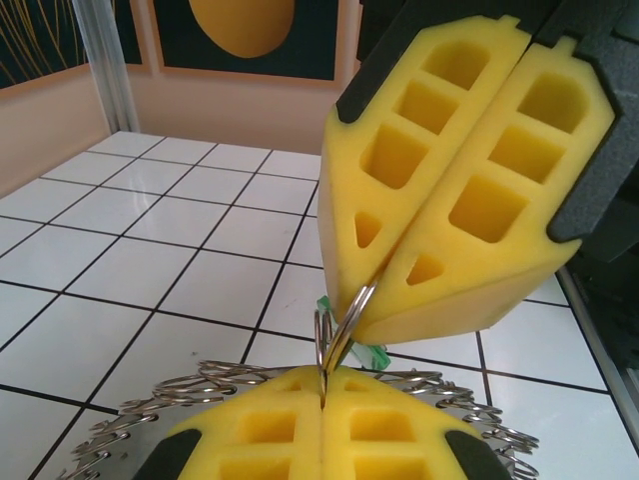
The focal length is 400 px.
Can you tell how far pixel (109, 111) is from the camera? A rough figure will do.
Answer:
0.74 m, roughly.
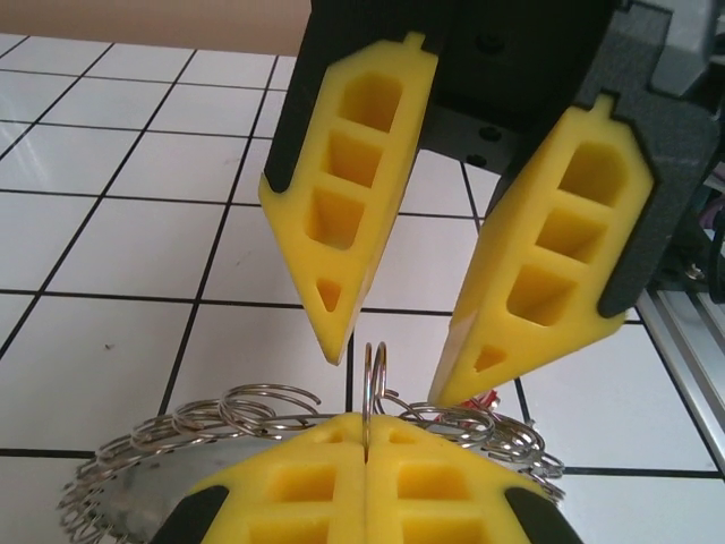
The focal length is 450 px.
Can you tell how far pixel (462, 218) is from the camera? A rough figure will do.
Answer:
0.36 m, roughly.
